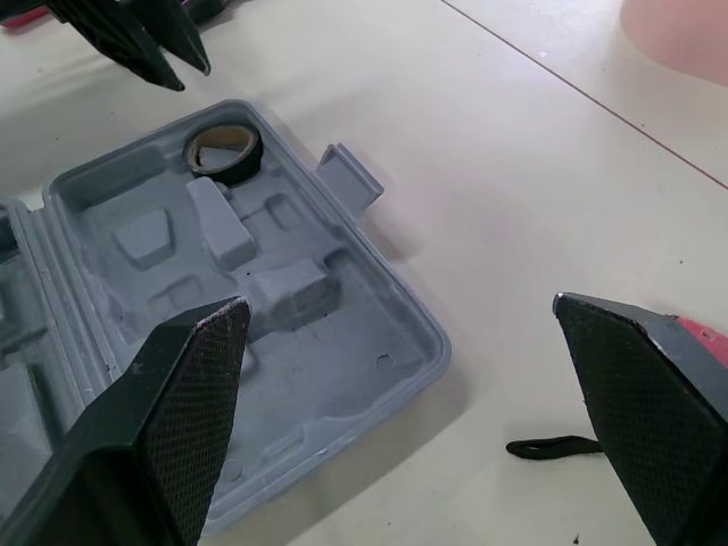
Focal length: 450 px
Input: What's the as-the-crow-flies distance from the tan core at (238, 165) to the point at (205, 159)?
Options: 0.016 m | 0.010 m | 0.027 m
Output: 0.027 m
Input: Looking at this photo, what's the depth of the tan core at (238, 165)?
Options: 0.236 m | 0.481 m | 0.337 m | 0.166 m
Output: 0.236 m
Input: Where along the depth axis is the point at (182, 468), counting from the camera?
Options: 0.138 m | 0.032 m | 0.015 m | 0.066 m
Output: 0.066 m
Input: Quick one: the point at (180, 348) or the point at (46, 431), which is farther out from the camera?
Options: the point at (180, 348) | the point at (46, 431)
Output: the point at (46, 431)
